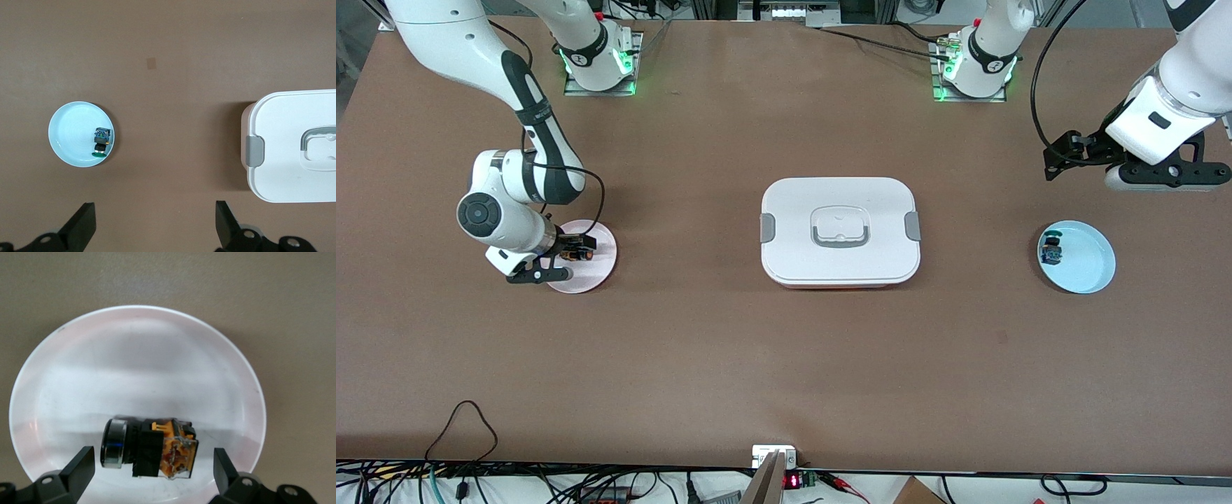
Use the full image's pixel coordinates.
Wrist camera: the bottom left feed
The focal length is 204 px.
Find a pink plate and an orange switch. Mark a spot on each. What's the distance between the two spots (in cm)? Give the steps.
Pink plate: at (136, 357), depth ~ 14.8 cm
Orange switch: at (157, 449), depth ~ 14.0 cm
Difference in the image plane ~ 6.6 cm
Depth difference = 14.8 - 14.0 = 0.8 cm
Distance = sqrt(difference in the image plane**2 + depth difference**2) = sqrt(6.6**2 + 0.8**2) = 6.6 cm
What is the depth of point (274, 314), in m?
0.147
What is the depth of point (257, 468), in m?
0.185
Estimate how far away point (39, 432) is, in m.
0.156
